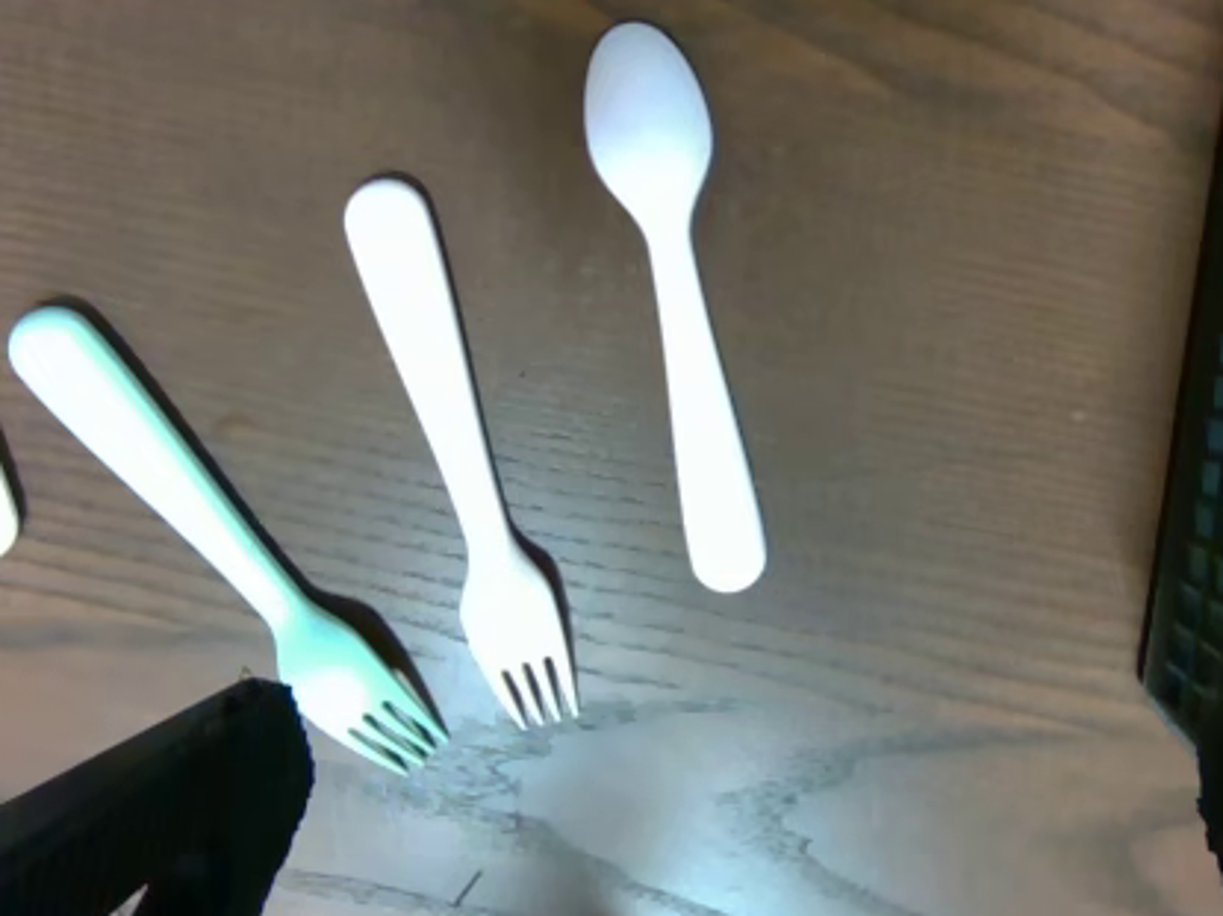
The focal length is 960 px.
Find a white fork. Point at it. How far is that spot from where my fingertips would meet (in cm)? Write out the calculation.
Where the fingertips would meet: pixel (729, 735), depth ≈ 9.5 cm
White fork: pixel (511, 614), depth ≈ 27.2 cm
Forward = object depth - fingertip depth = 27.2 - 9.5 = 17.7 cm
Right of the fingertips ≈ -6.4 cm
Down from the fingertips ≈ 2.8 cm
Distance = √(forward² + right² + down²) = √(17.7² + (-6.4)² + 2.8²) = 19.0 cm
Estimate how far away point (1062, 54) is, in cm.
27.7
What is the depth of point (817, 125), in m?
0.27
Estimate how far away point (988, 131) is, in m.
0.28
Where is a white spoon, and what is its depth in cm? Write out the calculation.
Position in the image: (649, 119)
Opposite edges: (622, 24), (759, 576)
Apparent span = √((759 - 622)² + (576 - 24)²) = 569 px
Actual span ≈ 16.0 cm
Depth = focal length × actual span / apparent span = 960 × 16.0 / 569 = 27.0 cm
